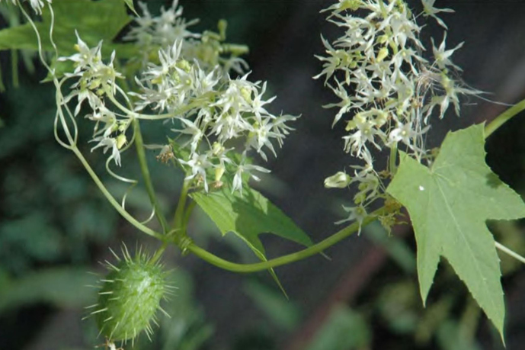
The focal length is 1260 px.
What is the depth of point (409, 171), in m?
0.436
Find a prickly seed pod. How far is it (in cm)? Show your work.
Location: (129, 297)
Edge pixels: (106, 348), (148, 255)
Span in the image = sqrt((148 - 106)**2 + (348 - 255)**2) = 102 px
Physical span ~ 3.9 cm
Depth = focal length * physical span / span in the image = 1260 * 3.9 / 102 = 48.2 cm
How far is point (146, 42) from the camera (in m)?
0.528
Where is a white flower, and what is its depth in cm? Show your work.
Location: (198, 167)
Edge pixels: (193, 153), (207, 191)
Span in the image = sqrt((207 - 193)**2 + (191 - 153)**2) = 40 px
Physical span ~ 1.5 cm
Depth = focal length * physical span / span in the image = 1260 * 1.5 / 40 = 47.2 cm
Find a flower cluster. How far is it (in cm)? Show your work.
Location: (212, 116)
Edge pixels: (150, 64), (267, 171)
Span in the image = sqrt((267 - 150)**2 + (171 - 64)**2) = 159 px
Physical span ~ 5.8 cm
Depth = focal length * physical span / span in the image = 1260 * 5.8 / 159 = 46.0 cm
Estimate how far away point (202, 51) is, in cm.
52.1
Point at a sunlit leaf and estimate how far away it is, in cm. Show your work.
Location: (249, 217)
Edge pixels: (191, 194), (312, 243)
Span in the image = sqrt((312 - 191)**2 + (243 - 194)**2) = 131 px
Physical span ~ 4.9 cm
Depth = focal length * physical span / span in the image = 1260 * 4.9 / 131 = 47.1 cm
